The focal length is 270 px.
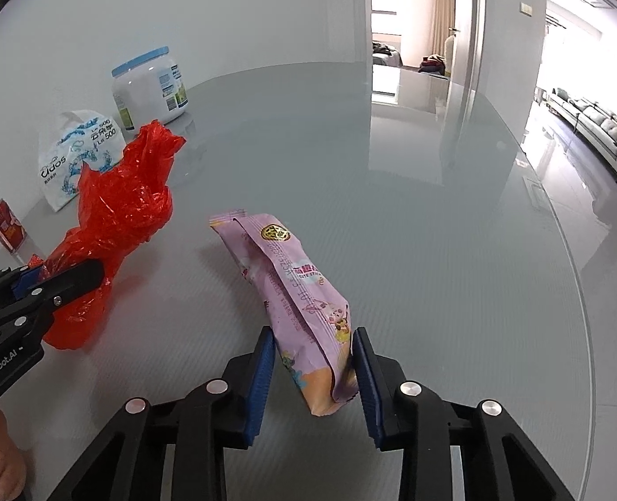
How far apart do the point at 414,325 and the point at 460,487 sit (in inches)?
3.77

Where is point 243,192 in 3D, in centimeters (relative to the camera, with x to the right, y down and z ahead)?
(-5.9, -5.4, 24.0)

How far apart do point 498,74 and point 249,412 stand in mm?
2104

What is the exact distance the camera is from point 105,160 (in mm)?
331

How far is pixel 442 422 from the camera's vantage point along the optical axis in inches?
2.19

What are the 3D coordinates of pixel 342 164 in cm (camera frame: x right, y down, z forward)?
(3.3, -8.5, 25.9)

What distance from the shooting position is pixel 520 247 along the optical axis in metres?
0.173

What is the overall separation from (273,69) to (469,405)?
899mm

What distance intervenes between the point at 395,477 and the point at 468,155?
0.323m

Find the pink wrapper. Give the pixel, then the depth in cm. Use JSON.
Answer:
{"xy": [297, 299], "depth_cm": 11.9}

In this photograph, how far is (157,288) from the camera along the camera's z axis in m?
0.174

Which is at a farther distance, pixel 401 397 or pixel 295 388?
pixel 295 388

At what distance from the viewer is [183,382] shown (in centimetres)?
12.7

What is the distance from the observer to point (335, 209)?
0.213m

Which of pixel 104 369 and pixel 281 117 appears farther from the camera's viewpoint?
pixel 281 117

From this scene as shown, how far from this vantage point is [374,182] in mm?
235

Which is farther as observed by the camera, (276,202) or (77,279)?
(276,202)

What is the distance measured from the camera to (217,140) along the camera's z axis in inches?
13.12
